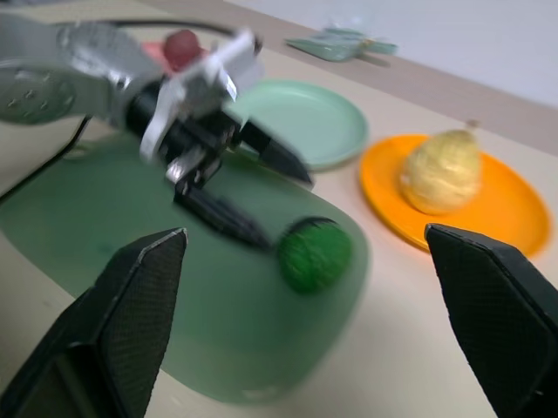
<question>between the surface at (463,208) and the surface at (124,289) which is further from camera
Tell me briefly.</question>
<answer>The surface at (463,208) is the farther one.</answer>
<question>What's the 3D distance the surface at (61,44) to the surface at (515,253)? Tell me briefly.</question>
<answer>approx 10.3 in</answer>
<question>distance from the surface at (463,208) to the surface at (335,42)? Tell me briefly.</question>
<answer>Straight line: 16.8 in.</answer>
<question>Which is closer: the surface at (335,42), the surface at (515,253)? Tell me briefly.</question>
<answer>The surface at (515,253) is the nearer one.</answer>
<question>I want to know how far the surface at (467,256) is from the camera. Tell me briefly.</question>
<answer>About 3.1 in.</answer>
